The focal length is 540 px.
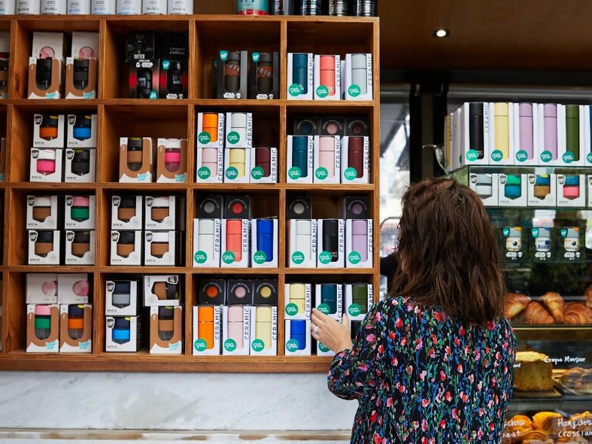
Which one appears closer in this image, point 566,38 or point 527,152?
point 527,152

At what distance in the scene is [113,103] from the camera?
2.28 m

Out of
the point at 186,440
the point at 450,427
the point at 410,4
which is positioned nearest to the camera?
the point at 450,427

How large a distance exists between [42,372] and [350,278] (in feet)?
4.60

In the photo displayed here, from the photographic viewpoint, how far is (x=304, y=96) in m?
2.30

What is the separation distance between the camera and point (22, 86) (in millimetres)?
2348

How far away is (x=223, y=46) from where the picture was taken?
2.59m

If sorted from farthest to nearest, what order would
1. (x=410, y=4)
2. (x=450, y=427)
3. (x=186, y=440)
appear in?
(x=410, y=4), (x=186, y=440), (x=450, y=427)

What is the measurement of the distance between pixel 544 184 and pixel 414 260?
1267 mm

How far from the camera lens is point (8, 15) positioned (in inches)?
90.7

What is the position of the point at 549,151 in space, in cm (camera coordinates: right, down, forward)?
(108, -30, 228)

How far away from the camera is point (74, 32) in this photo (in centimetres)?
241

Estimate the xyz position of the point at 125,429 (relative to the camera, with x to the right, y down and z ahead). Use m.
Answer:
(-0.73, 0.88, 2.28)

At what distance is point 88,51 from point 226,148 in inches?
31.2

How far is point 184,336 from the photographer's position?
229 centimetres

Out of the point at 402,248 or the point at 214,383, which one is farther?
the point at 214,383

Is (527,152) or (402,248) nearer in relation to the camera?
(402,248)

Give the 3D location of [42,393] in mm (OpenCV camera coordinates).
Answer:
(-1085, 733, 2295)

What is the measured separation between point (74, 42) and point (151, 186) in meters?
0.78

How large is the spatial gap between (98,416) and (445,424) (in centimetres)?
163

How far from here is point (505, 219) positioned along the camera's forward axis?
2.26 metres

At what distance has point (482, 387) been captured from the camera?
49.4 inches

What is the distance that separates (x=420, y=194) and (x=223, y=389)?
1.41 meters
